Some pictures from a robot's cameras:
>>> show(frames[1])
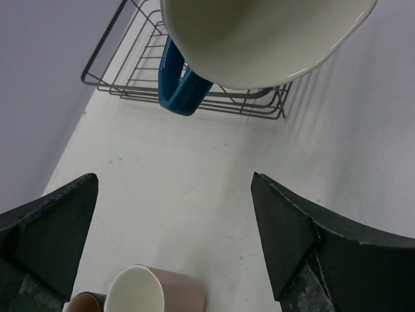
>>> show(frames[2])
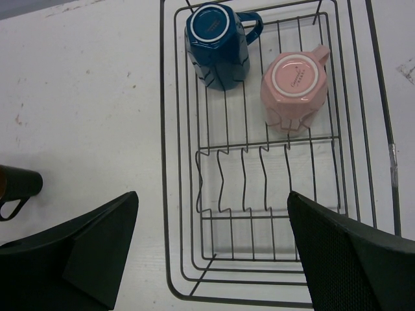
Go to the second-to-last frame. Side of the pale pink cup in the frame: left.
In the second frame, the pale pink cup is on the right.
